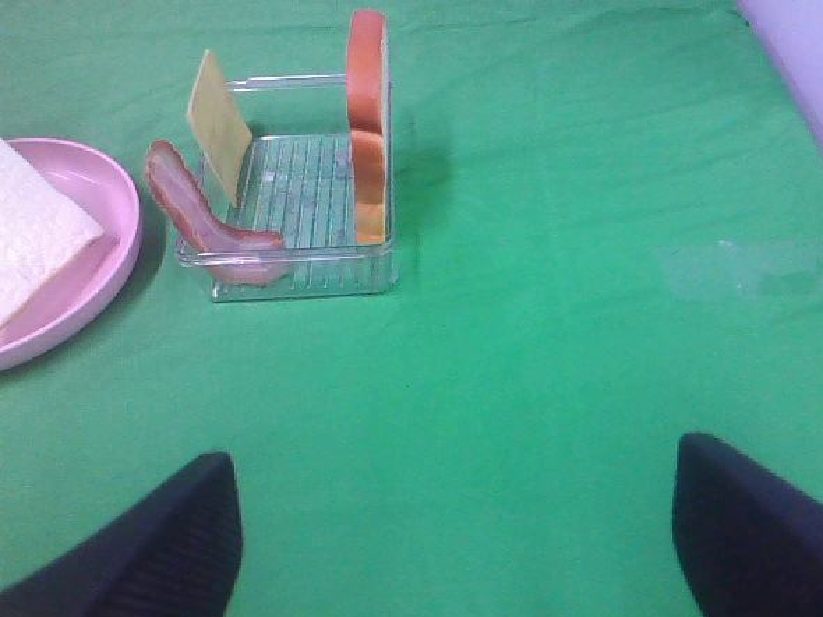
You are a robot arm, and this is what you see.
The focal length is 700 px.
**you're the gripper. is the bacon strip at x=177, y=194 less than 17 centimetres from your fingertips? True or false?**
false

